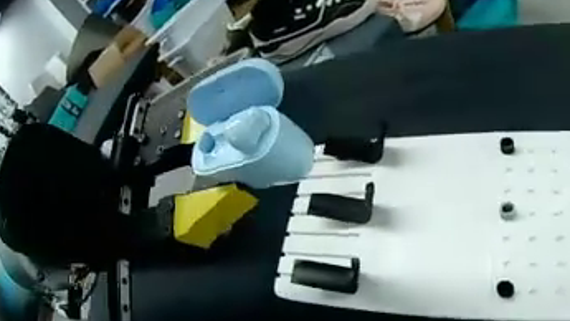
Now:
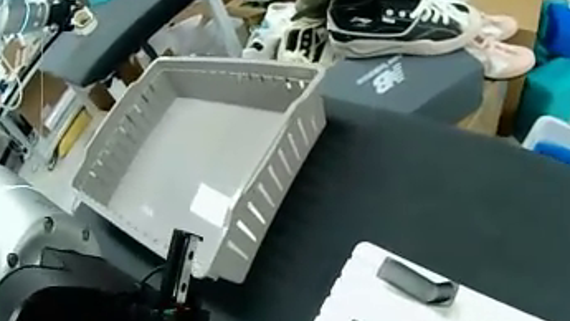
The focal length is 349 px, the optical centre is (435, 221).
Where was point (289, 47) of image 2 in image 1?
hidden
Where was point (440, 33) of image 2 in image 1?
[347, 8]
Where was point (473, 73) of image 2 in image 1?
[391, 29]
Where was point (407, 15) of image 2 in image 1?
[313, 7]
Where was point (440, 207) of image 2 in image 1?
[369, 99]
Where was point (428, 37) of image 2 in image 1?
[339, 15]
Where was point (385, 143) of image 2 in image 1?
[315, 82]
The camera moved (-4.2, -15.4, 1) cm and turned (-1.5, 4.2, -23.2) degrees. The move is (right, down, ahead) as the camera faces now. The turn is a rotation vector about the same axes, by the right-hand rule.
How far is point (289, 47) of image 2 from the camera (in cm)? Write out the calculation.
In image 1: hidden, so can't triangulate
Depth by eye ≈ 67.1 cm
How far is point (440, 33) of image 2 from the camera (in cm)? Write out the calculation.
In image 1: (347, 8)
Lens distortion: too large to triangulate
Depth by eye ≈ 58.2 cm
